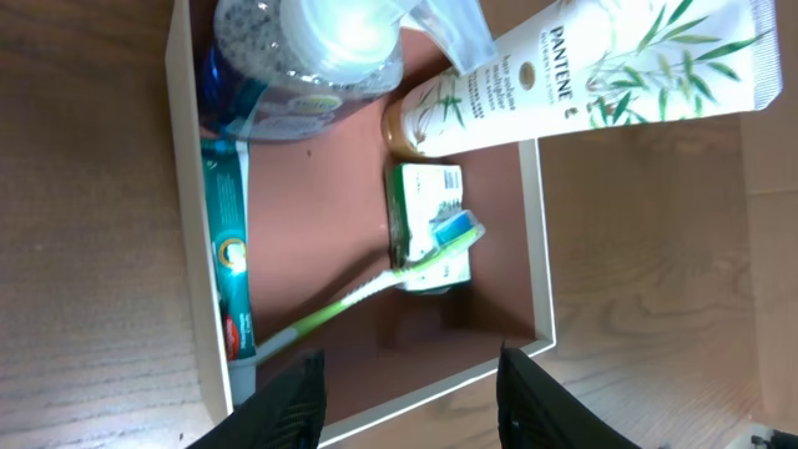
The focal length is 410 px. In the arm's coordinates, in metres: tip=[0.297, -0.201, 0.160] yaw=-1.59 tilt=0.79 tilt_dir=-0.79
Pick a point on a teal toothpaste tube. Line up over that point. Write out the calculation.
Teal toothpaste tube: pixel (227, 250)
Going straight down, the gripper lands at: (245, 306)
Error right in the image ≈ -0.009 m
Error up in the image ≈ 0.029 m
Image right, in the arm's axes = (cos(yaw), sin(yaw)) = (cos(-1.59), sin(-1.59)) = (-0.019, -1.000)
Image up, in the arm's axes = (-sin(yaw), cos(yaw)) = (1.000, -0.019)
Move = error right * image right + error up * image up = -0.009 * (-0.019, -1.000) + 0.029 * (1.000, -0.019) = (0.029, 0.008) m
Goal = tip + move = (0.297, -0.201) + (0.029, 0.008) = (0.326, -0.193) m
Length of the move = sqrt(0.029^2 + 0.008^2) = 0.030 m
Lined up before the move (within 0.02 m)? 0.030 >= 0.02, so no
